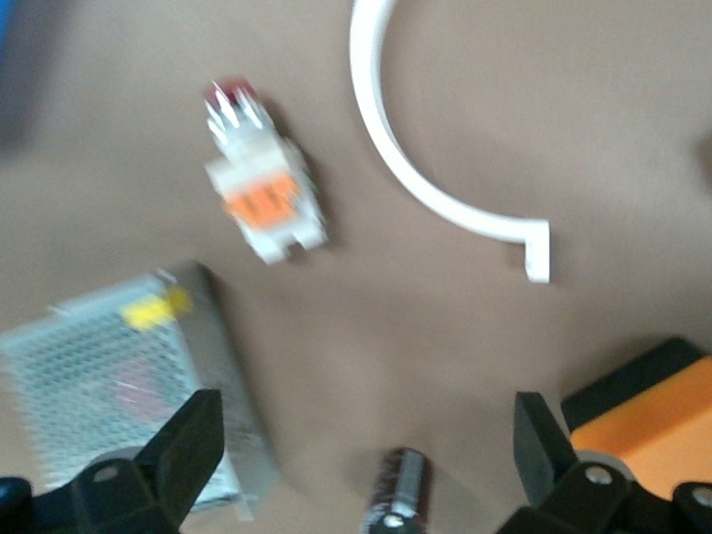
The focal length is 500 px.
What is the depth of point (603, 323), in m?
0.24
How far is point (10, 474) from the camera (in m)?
0.30
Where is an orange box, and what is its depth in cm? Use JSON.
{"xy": [685, 433], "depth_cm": 19.1}
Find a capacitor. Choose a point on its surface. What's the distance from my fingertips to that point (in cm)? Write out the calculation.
Where the fingertips would meet: at (368, 419), depth ≈ 16.4 cm
Capacitor: at (402, 494), depth ≈ 23.1 cm
Ahead = object depth - fingertip depth = 23.1 - 16.4 = 6.7 cm
Right of the fingertips ≈ 1.2 cm
Down from the fingertips ≈ 6.1 cm
Distance = √(ahead² + right² + down²) = √(6.7² + 1.2² + 6.1²) = 9.1 cm
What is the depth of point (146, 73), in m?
0.26
